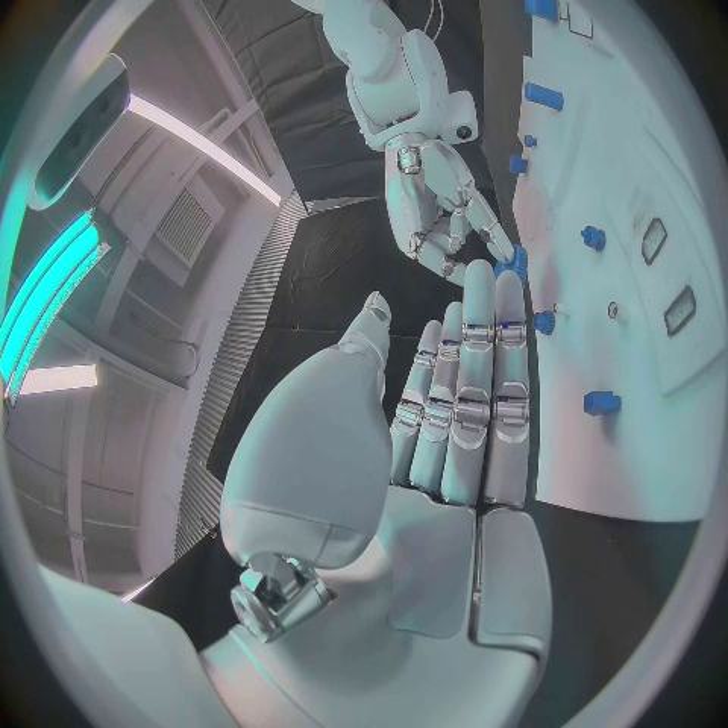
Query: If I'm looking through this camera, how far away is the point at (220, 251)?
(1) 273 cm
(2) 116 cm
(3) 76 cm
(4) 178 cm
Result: (4) 178 cm
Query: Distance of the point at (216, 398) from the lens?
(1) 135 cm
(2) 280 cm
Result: (1) 135 cm
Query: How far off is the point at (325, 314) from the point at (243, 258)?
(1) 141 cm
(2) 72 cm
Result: (1) 141 cm
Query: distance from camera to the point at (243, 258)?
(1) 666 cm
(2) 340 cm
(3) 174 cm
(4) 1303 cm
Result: (3) 174 cm
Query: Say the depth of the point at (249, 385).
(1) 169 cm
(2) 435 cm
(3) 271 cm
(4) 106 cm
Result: (4) 106 cm
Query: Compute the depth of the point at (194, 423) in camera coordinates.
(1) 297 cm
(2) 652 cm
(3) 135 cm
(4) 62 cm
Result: (3) 135 cm
